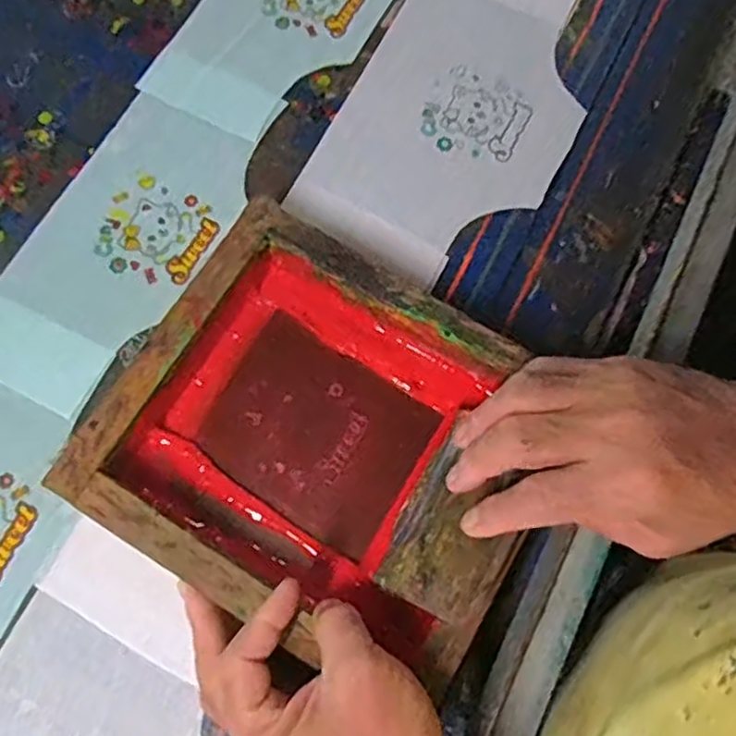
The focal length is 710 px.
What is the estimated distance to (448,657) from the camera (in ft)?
1.292

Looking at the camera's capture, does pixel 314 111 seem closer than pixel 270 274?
No

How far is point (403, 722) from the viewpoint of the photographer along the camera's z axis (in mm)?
340

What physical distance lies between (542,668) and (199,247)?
0.372 metres

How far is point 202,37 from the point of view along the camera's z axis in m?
0.578

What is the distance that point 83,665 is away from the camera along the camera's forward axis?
42.8 cm

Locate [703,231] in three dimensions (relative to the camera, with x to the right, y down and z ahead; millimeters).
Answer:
(250, -102, 526)

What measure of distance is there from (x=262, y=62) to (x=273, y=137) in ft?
0.236

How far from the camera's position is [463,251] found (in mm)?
526

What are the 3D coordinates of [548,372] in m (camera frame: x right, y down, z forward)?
(0.092, 0.002, 0.358)

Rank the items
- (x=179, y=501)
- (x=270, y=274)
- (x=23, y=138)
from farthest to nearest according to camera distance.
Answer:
(x=23, y=138) → (x=270, y=274) → (x=179, y=501)

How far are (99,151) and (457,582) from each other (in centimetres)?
41.3

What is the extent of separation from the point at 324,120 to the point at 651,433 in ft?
1.180

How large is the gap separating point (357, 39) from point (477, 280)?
0.228m

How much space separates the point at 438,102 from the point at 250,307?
22.9 cm

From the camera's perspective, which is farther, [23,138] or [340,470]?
[23,138]

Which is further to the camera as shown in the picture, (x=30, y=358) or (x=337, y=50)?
(x=337, y=50)

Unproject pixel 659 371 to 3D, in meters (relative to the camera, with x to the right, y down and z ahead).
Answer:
(0.145, 0.002, 0.350)

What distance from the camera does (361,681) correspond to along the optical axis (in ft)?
1.120

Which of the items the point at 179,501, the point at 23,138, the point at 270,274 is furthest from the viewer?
the point at 23,138

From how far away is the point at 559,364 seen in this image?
1.186ft

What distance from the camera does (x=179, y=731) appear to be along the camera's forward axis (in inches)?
16.50

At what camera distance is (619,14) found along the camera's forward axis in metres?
0.589
